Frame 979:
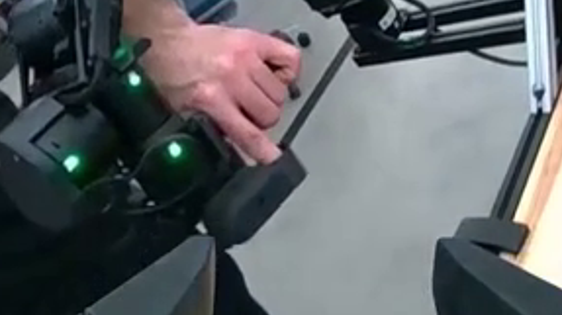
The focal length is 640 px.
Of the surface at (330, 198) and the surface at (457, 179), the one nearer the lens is the surface at (457, 179).
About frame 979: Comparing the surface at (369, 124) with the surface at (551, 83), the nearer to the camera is the surface at (551, 83).
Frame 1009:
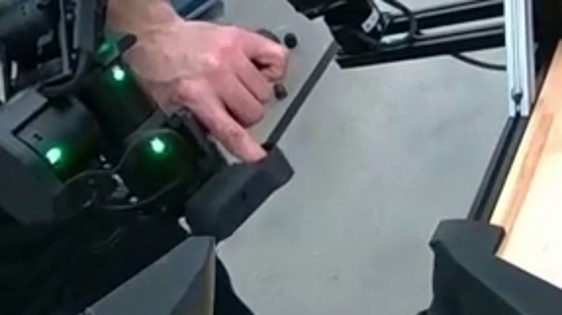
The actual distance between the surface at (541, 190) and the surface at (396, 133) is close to 6 feet.
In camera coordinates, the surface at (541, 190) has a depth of 2 feet.
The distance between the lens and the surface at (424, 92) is 8 feet.
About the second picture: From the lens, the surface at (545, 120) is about 2 feet away.
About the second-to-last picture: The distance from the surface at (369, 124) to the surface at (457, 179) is 2 feet.
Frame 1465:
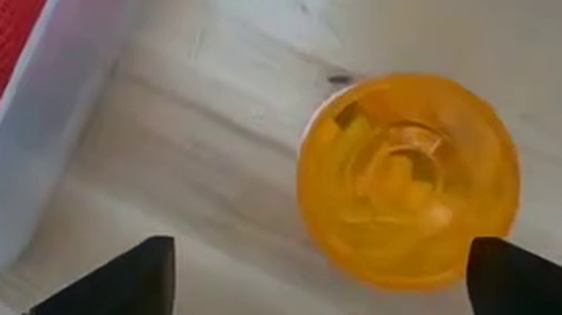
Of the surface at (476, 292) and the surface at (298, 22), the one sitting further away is the surface at (298, 22).
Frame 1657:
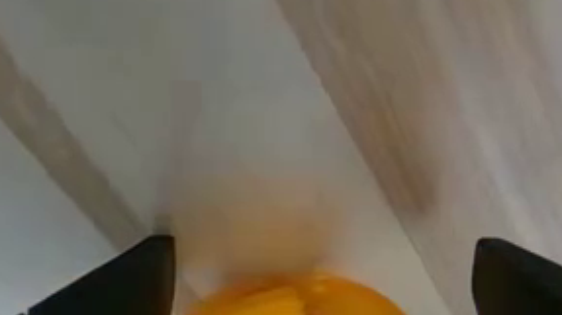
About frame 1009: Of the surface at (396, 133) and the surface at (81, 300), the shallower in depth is the surface at (81, 300).
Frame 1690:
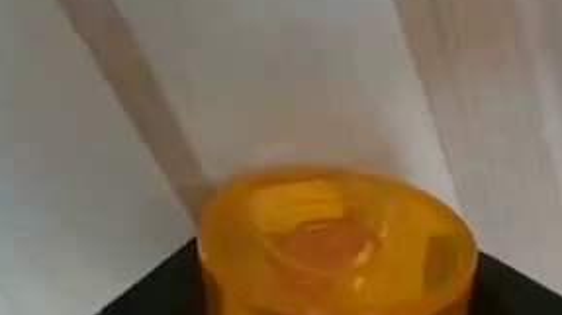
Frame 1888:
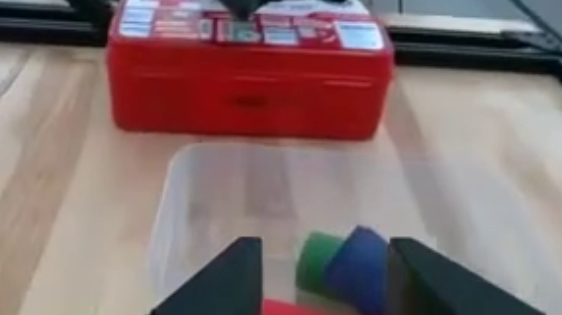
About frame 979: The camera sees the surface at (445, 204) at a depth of 6 feet.
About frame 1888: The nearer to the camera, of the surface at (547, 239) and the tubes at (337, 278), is the tubes at (337, 278).
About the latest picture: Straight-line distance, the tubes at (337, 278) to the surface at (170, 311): 1 foot.
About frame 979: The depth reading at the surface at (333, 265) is 7 feet.
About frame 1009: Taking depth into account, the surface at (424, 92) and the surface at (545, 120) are 6 feet apart.
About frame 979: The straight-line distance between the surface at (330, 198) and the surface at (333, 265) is 1 foot.
